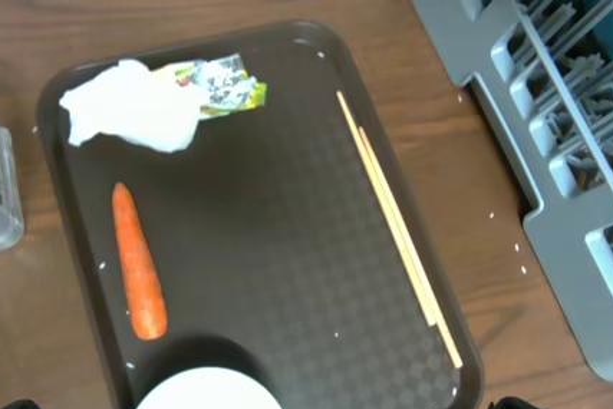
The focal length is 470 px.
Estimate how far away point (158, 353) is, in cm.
38.2
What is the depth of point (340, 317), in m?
0.41
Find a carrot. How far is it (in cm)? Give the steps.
Position in the image: (138, 267)
Endpoints: (122, 185), (153, 338)
Apparent size = √((153 - 122)² + (338 - 185)²) = 156 px
True size ≈ 13.4 cm
Distance from the camera = focal length × true size / apparent size = 470 × 13.4 / 156 = 40.4 cm
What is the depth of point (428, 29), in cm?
49.4
